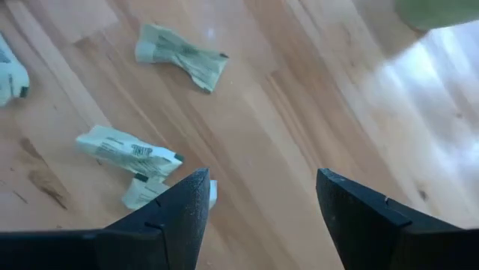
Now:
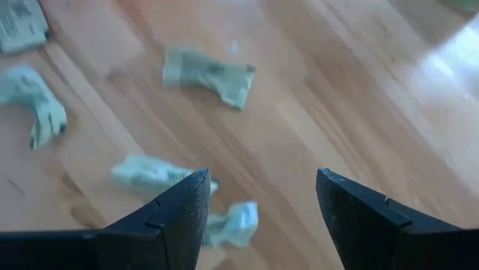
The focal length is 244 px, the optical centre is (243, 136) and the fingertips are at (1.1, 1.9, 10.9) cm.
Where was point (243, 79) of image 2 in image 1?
[215, 64]
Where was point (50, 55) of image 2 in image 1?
[13, 14]
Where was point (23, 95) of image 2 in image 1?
out of view
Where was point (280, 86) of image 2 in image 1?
[249, 75]
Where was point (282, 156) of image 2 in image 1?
[244, 140]
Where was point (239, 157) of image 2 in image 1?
[204, 138]
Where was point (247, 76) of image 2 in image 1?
[219, 62]
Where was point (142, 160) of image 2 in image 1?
[108, 132]
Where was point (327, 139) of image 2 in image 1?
[286, 128]
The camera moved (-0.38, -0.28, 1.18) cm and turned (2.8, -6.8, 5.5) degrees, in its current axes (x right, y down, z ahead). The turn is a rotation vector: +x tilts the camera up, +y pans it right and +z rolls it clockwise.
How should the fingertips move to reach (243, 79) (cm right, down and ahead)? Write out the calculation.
Match in image 1: (215, 64)
Lens distortion: small
Without the rotation = (215, 64) rotated by (-2.8, 6.8, -5.5) degrees = (238, 79)
Parallax in x = 238 - 243 = -5 px, too small to triangulate
Depth ≈ 16.7 cm
Right of the camera = (x - centre x) × depth / focal length = (243 - 243) × 16.7 / 244 = 0.0 cm
Down from the camera = (y - centre y) × depth / focal length = (79 - 136) × 16.7 / 244 = -3.9 cm
From the fingertips = (right, down, depth) - fingertips = (0.0, -3.9, 16.7) - (1.1, 1.9, 10.9) = (-1.1, -5.8, 5.8) cm
Between the fingers? no
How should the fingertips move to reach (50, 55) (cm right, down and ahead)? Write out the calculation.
Match in image 1: (13, 14)
Lens distortion: small
Without the rotation = (13, 14) rotated by (-2.8, 6.8, -5.5) degrees = (58, 58)
Parallax in x = 58 - 50 = 8 px, too small to triangulate
Depth ≈ 16.2 cm
Right of the camera ≈ -13.0 cm
Down from the camera ≈ -5.4 cm
From the fingertips = (right, down, depth) - fingertips = (-13.0, -5.4, 16.2) - (1.1, 1.9, 10.9) = (-14.1, -7.3, 5.3) cm
Between the fingers? no
